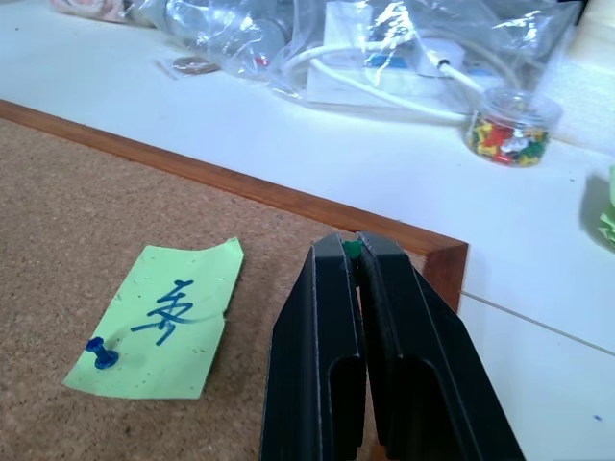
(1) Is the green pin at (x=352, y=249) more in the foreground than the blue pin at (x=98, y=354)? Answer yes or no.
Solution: yes
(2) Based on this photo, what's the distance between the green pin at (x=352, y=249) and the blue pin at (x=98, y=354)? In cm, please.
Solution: approximately 10.2 centimetres
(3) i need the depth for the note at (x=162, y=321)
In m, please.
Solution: approximately 0.149 metres
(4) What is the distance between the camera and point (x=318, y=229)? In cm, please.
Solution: approximately 19.9 centimetres
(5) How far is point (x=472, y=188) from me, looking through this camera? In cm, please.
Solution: approximately 25.2 centimetres
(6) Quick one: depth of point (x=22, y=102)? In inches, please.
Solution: approximately 12.3 inches
